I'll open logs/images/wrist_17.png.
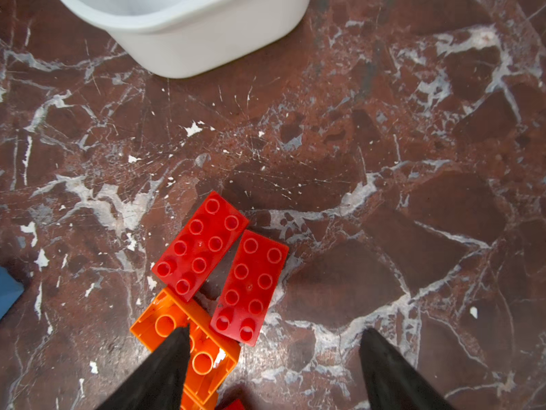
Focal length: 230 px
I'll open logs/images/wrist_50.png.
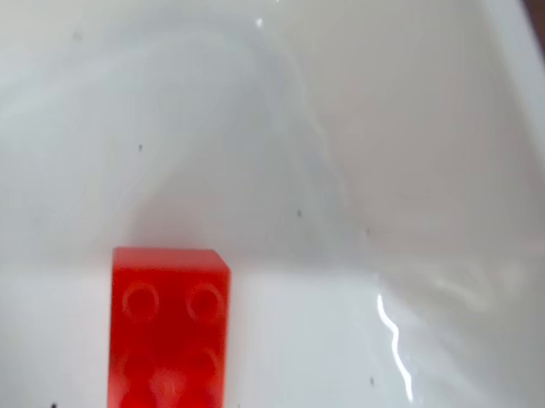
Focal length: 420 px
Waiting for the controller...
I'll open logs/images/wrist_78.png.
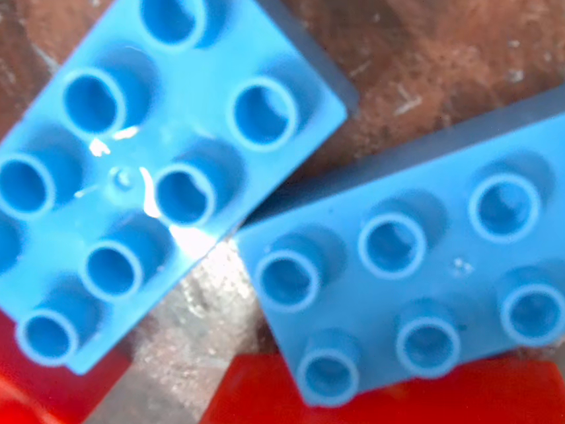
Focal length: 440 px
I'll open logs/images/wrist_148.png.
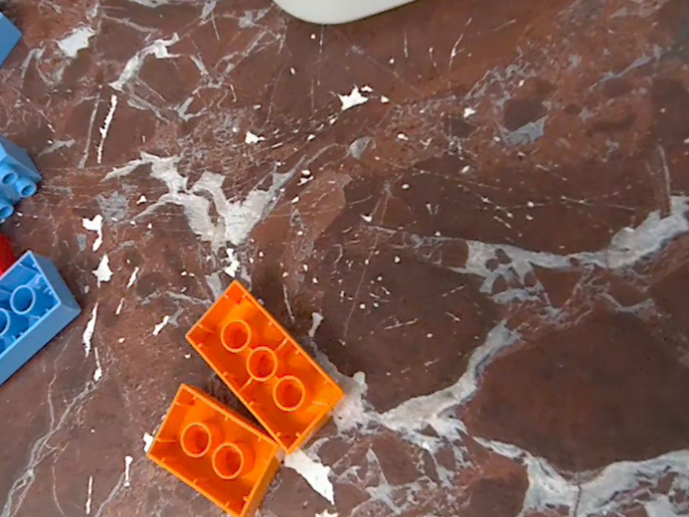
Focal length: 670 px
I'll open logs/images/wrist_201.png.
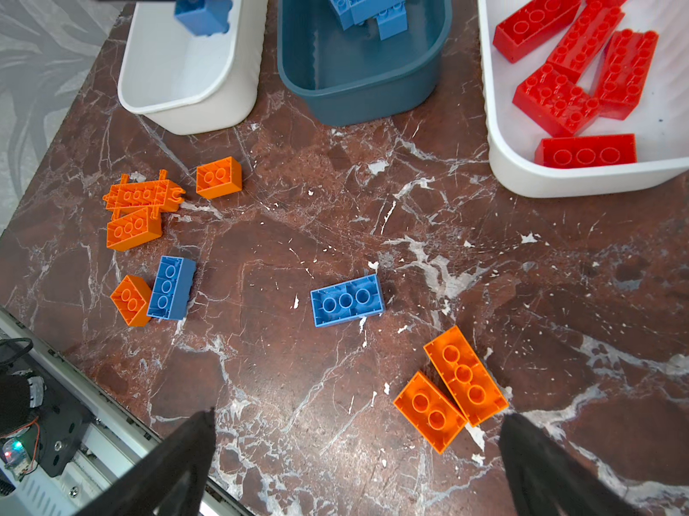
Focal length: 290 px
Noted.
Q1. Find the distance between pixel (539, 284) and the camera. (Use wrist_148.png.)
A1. about 28.8 centimetres

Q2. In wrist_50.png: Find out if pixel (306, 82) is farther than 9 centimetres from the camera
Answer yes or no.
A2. yes

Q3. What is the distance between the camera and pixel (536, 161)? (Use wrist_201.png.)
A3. about 24.9 centimetres

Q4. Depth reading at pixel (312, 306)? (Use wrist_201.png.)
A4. about 29.5 centimetres

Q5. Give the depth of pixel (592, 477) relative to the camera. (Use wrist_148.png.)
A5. about 26.9 centimetres

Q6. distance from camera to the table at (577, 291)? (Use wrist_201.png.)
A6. about 23.1 centimetres

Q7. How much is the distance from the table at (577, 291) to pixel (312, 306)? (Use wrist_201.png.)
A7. about 23.2 centimetres

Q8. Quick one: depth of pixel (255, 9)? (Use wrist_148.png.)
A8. about 33.7 centimetres

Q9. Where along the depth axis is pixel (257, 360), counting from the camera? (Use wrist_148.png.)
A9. about 27.6 centimetres

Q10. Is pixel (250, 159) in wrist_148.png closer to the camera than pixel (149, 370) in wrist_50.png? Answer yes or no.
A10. no

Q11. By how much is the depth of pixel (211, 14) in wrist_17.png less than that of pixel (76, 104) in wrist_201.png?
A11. 37.5 centimetres

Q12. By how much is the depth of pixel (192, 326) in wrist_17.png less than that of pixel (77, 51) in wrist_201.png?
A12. 39.9 centimetres

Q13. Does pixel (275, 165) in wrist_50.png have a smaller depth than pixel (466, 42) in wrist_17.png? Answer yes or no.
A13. yes

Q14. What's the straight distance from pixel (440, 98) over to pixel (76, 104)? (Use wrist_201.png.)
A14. about 58.2 centimetres

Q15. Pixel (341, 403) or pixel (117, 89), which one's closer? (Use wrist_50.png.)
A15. pixel (117, 89)

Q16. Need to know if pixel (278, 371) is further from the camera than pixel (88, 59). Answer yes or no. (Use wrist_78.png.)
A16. yes

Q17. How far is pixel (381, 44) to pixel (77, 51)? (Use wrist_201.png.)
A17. about 58.3 centimetres

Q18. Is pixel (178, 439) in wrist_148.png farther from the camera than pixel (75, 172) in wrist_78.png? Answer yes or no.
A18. yes

